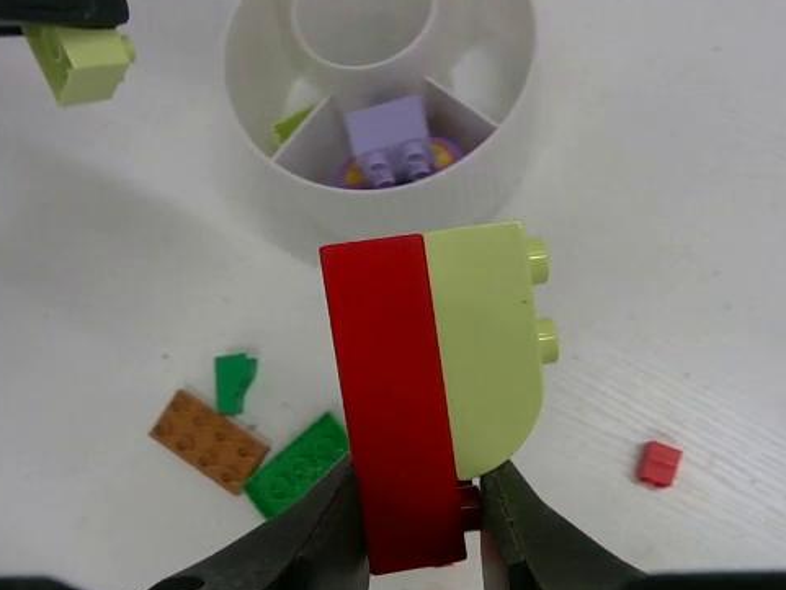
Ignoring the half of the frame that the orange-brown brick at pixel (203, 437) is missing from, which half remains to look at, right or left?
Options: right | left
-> left
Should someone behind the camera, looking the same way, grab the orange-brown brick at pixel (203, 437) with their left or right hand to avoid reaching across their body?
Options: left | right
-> left
